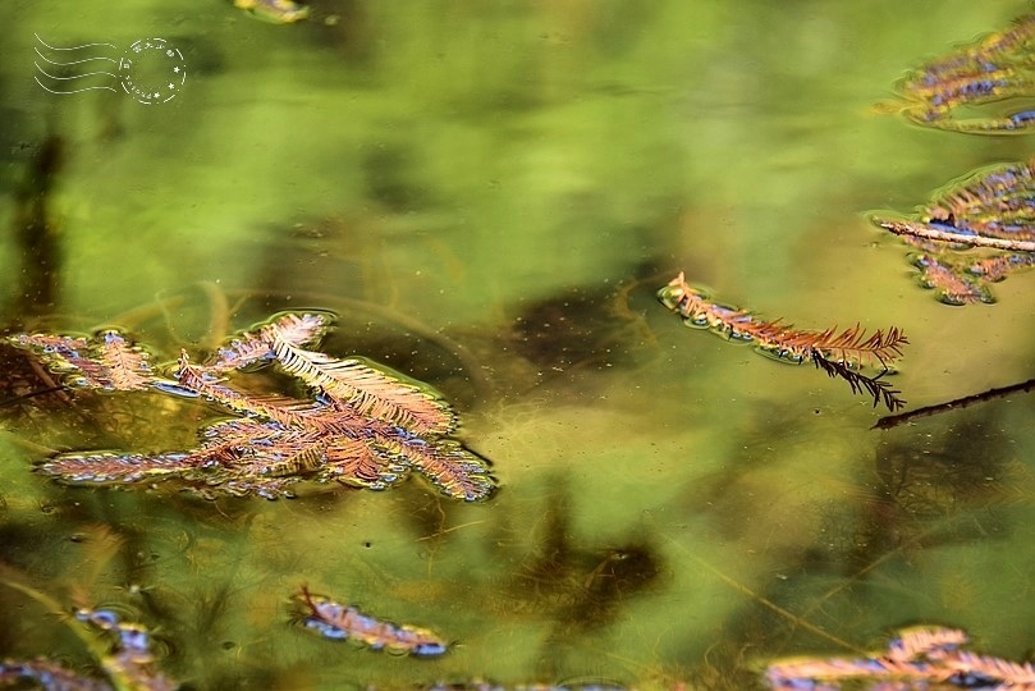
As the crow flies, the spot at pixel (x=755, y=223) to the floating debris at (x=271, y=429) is twenty-two centimetres.
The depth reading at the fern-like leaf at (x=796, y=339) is sixty-six centimetres.
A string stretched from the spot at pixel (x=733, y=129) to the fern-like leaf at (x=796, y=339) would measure fourteen centimetres.
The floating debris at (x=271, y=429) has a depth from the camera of sixty-two centimetres.
